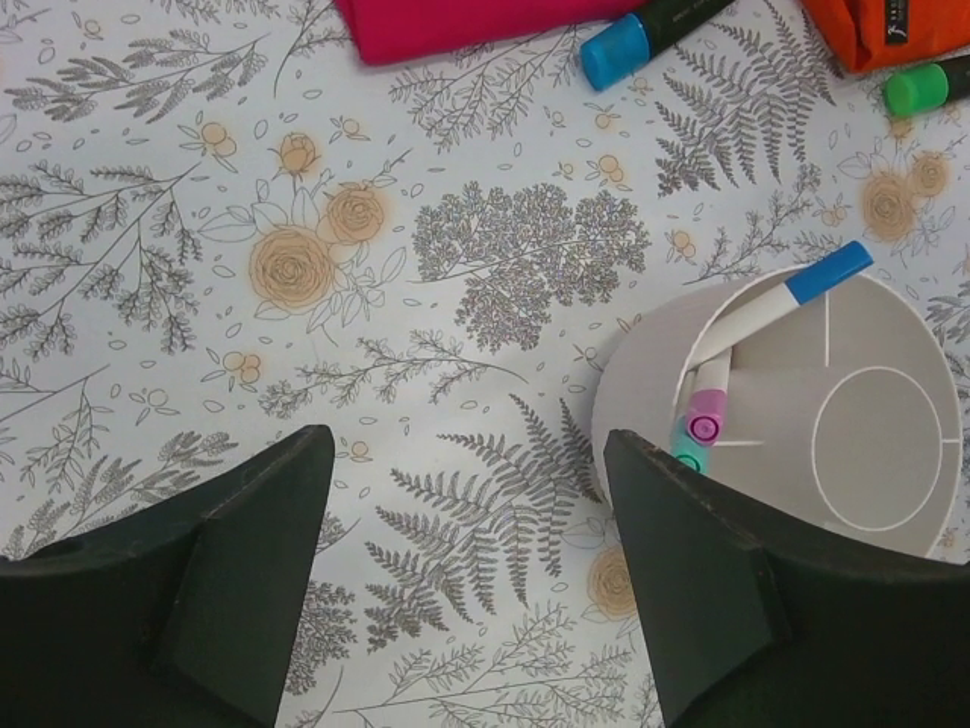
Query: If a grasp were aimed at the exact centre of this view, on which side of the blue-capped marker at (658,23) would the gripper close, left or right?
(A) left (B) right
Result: A
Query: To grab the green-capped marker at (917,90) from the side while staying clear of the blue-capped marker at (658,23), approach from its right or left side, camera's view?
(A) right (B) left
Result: A
